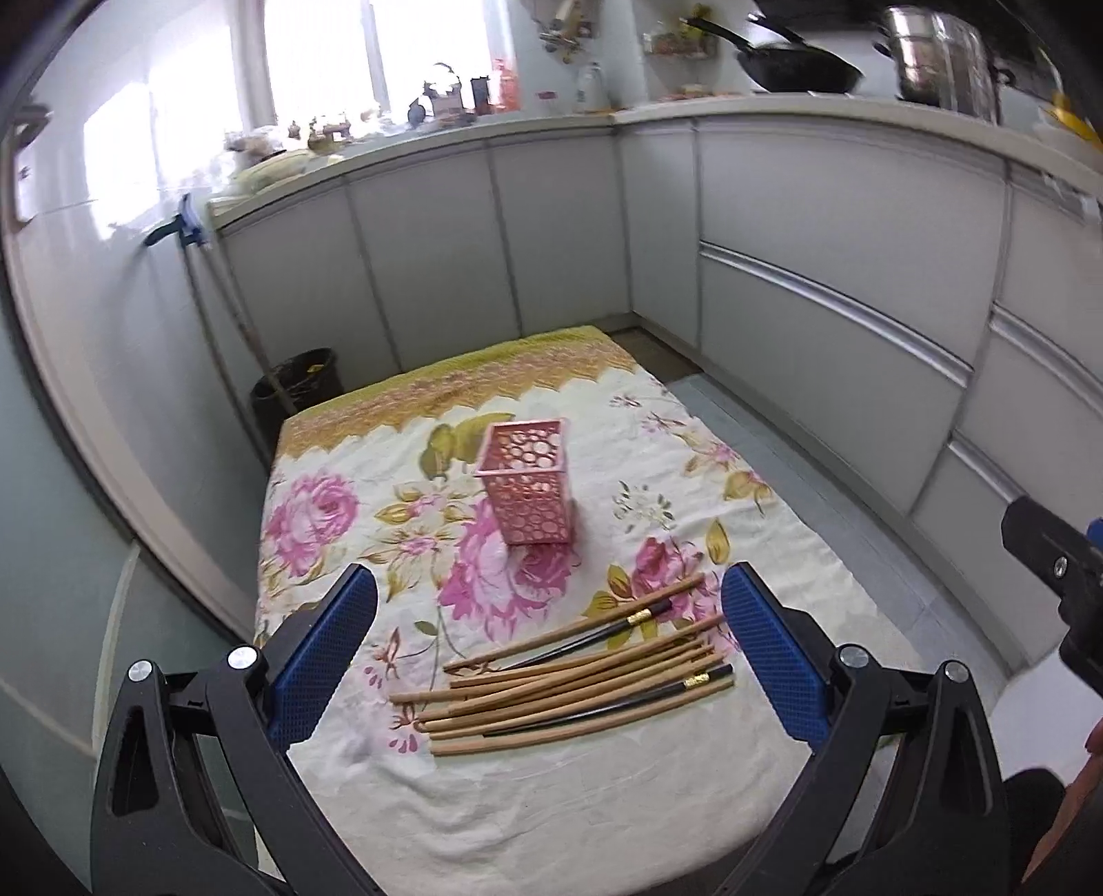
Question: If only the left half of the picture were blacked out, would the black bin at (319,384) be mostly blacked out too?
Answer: Yes

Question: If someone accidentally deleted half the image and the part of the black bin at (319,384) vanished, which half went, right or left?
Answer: Left

